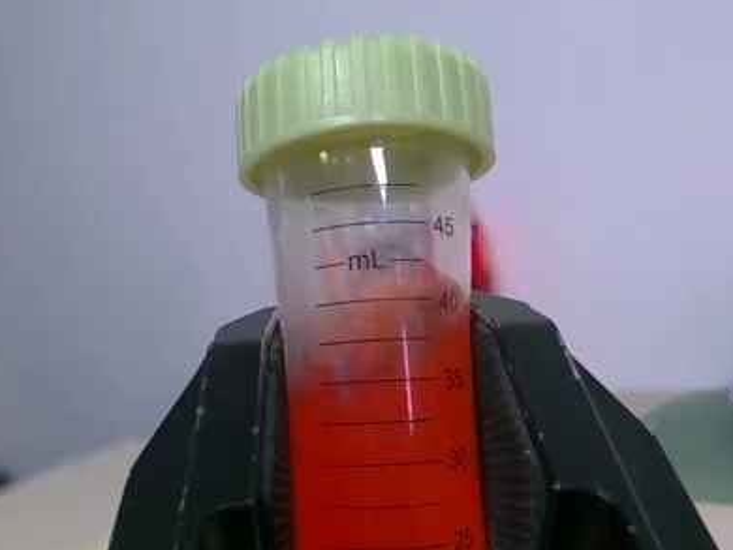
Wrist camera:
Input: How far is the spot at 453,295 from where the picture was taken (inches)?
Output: Somewhere near 3.5 inches.
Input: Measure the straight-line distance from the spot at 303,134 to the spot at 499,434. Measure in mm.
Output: Estimated: 40 millimeters.
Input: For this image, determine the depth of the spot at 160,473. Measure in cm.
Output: It's about 6.8 centimeters away.
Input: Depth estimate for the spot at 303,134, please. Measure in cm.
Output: Approximately 8.3 centimeters.
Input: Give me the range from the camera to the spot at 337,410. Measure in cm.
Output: Depth: 8.7 centimeters.
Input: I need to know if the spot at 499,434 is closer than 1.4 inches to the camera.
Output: No.
